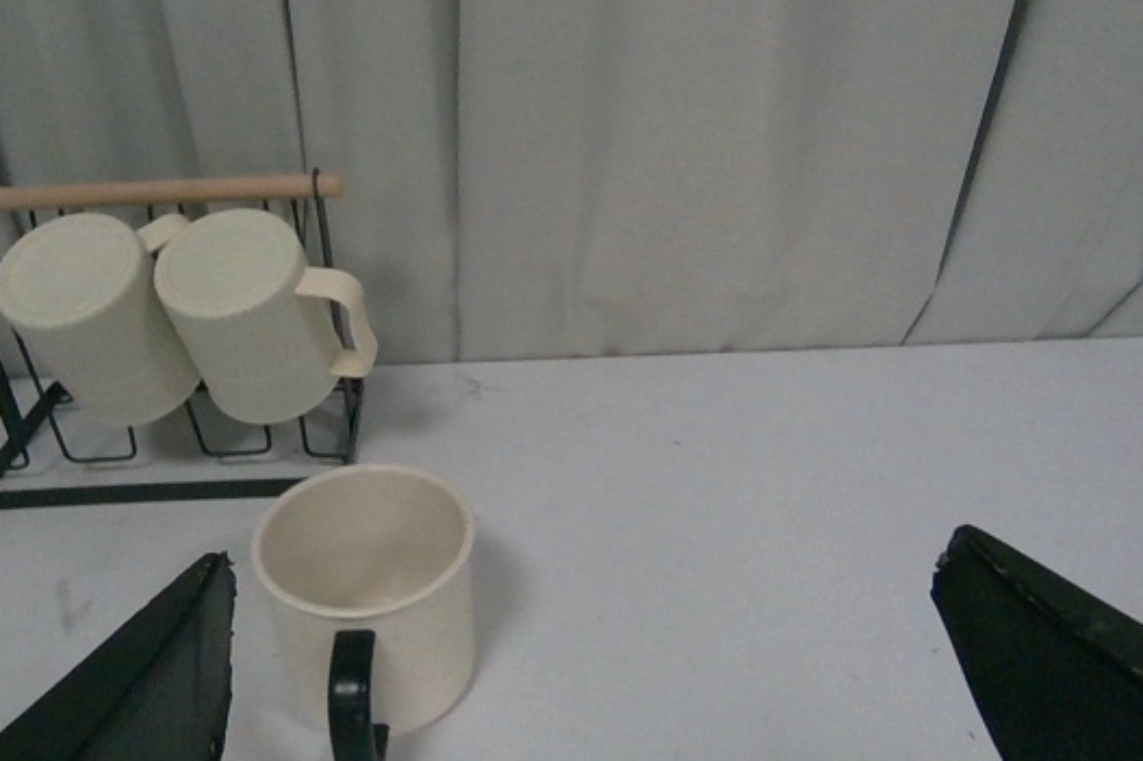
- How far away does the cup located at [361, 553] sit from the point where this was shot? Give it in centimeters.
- Approx. 43.1 cm
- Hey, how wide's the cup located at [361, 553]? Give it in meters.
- Approx. 0.080 m
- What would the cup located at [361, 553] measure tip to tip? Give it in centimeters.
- Approx. 11.9 cm
